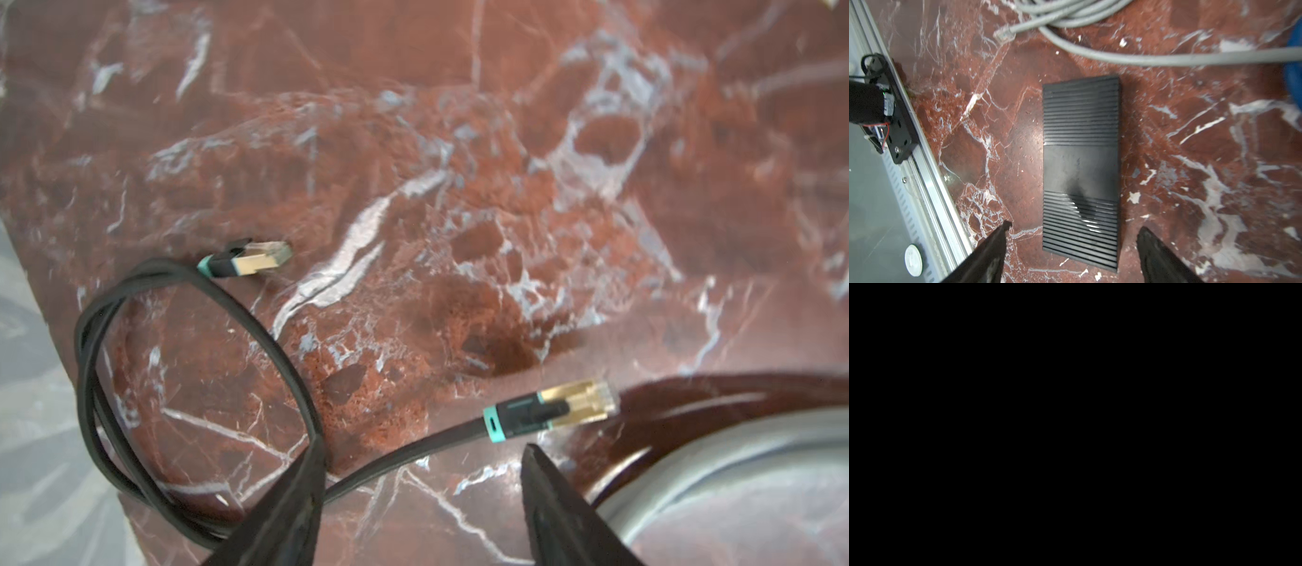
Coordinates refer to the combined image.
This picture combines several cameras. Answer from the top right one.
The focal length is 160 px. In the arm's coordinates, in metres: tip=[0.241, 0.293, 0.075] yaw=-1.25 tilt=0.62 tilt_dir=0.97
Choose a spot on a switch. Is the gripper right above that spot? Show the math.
Switch: at (1080, 159)
Going straight down, the gripper lands at: (1086, 210)
Error right in the image ≈ -0.004 m
Error up in the image ≈ 0.037 m
Image right, in the arm's axes = (cos(yaw), sin(yaw)) = (cos(-1.25), sin(-1.25)) = (0.315, -0.949)
Image up, in the arm's axes = (-sin(yaw), cos(yaw)) = (0.949, 0.315)
Move = error right × image right + error up × image up = -0.004 × (0.315, -0.949) + 0.037 × (0.949, 0.315) = (0.034, 0.015) m
Target = tip + move = (0.241, 0.293) + (0.034, 0.015) = (0.275, 0.308) m
Distance to move = √(0.034² + 0.015²) = 0.037 m
Lined up (within 0.02 m)? 0.037 ≥ 0.02, so no
